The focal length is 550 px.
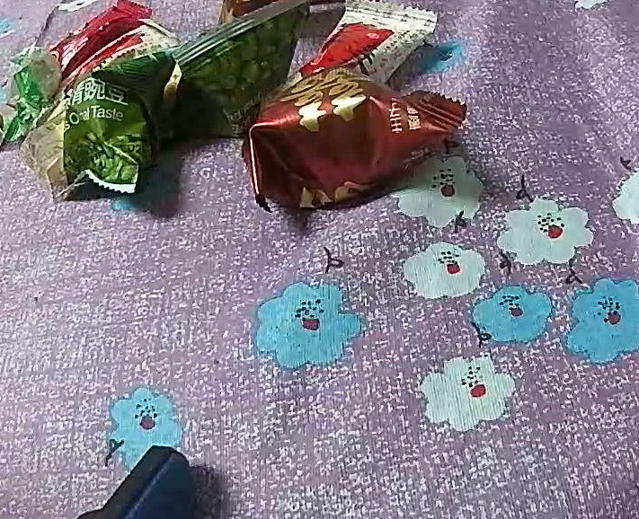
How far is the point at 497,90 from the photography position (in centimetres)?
18.3

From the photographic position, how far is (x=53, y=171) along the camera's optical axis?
192mm

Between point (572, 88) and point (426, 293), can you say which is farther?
point (572, 88)

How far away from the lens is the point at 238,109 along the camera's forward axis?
0.581 ft

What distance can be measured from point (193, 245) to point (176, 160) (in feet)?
0.141

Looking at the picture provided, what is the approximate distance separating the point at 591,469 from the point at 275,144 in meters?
0.112

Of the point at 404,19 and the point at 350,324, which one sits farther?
the point at 404,19

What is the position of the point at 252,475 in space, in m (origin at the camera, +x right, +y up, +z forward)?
(-0.016, -0.046, 0.113)

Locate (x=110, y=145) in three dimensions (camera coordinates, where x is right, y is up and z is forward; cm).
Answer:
(-6.6, 3.5, 16.3)

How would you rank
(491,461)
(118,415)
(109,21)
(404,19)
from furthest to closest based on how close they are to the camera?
(109,21) → (404,19) → (118,415) → (491,461)

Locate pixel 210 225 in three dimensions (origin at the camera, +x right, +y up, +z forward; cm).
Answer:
(-3.3, 1.0, 16.4)

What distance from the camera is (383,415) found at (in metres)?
0.117

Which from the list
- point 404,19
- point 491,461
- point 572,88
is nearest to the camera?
point 491,461

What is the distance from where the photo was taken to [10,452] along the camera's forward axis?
0.412ft

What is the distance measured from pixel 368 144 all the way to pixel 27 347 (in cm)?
11.4

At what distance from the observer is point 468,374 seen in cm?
12.0

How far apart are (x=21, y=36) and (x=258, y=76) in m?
0.226

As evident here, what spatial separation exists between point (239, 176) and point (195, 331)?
5.8cm

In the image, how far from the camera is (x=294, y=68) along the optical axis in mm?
212

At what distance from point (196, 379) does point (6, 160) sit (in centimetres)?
15.2

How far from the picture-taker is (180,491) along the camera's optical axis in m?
0.106

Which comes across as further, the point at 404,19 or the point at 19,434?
the point at 404,19

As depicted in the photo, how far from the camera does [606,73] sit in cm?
18.0
